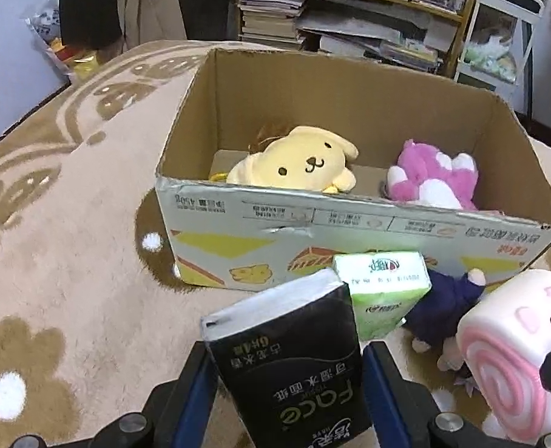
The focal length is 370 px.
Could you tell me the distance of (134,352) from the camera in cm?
22.9

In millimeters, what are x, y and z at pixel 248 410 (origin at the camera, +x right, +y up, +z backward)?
(-9, -58, -108)

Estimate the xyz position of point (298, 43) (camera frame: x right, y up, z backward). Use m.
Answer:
(0.068, 0.565, -1.072)

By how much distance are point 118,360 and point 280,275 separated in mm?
125

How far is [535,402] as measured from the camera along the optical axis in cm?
11.7

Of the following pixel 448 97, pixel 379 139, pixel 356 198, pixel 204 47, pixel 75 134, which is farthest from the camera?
pixel 204 47

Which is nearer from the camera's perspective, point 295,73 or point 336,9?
point 295,73

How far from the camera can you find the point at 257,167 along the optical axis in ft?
0.913

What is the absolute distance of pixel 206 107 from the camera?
0.270 meters

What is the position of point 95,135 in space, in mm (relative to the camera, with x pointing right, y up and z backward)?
(-201, 101, -377)

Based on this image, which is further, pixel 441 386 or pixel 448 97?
pixel 448 97

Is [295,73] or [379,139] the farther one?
[379,139]

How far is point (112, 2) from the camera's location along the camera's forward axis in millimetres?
899

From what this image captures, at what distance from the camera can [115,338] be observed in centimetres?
23.4

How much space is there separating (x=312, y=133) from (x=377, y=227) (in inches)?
5.23

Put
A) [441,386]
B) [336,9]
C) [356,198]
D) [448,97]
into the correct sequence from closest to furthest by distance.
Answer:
[356,198] → [441,386] → [448,97] → [336,9]

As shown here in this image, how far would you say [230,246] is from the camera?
21.7cm

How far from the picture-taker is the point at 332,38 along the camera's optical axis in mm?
1057

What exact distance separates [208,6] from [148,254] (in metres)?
1.123

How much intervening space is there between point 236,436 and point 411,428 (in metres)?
0.161

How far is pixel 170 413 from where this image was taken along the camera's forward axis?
80 mm

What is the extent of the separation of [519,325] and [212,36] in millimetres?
1278
